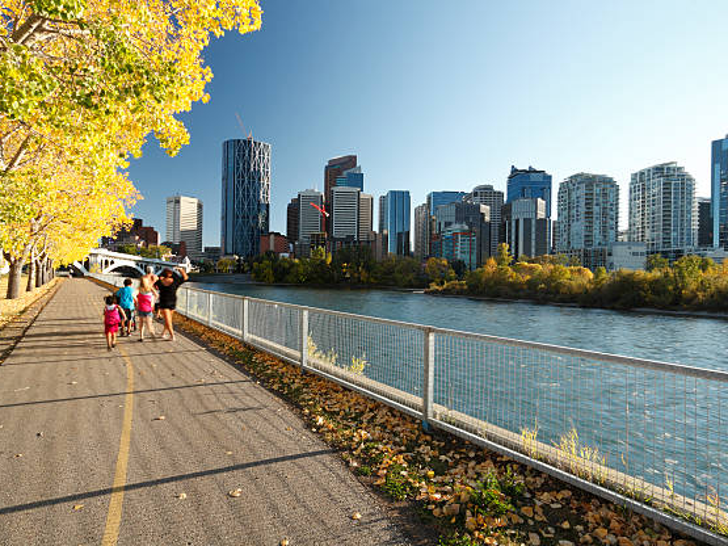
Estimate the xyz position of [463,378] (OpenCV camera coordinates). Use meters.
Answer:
(1.32, 1.39, 5.47)

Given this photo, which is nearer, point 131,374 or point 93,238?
point 131,374

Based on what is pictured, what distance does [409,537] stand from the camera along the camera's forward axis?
3278 mm

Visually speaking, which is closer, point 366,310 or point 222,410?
point 222,410

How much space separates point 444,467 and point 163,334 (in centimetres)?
1038

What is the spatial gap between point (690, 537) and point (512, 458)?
5.01ft

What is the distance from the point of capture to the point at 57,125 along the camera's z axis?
7.44 meters

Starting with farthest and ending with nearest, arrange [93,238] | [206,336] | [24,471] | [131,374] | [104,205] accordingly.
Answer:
[93,238] > [104,205] > [206,336] > [131,374] > [24,471]

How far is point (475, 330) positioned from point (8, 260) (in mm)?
34230

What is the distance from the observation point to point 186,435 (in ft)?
16.9

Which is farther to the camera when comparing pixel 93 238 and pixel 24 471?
pixel 93 238

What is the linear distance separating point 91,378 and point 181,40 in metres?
7.41

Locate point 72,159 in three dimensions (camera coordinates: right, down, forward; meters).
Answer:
(-6.22, -2.43, 9.10)

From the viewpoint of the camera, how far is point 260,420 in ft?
18.6

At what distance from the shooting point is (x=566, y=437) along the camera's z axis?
475cm

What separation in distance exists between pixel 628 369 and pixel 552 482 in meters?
1.35

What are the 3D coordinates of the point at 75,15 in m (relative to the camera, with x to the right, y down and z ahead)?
(-3.75, -3.36, 5.53)

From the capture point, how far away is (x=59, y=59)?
293 inches

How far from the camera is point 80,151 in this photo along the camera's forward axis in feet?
29.9

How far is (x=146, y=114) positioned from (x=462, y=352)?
26.7 feet

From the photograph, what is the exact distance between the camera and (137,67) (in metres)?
7.17

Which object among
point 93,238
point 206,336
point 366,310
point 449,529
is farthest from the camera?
point 366,310

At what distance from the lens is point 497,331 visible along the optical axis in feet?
123
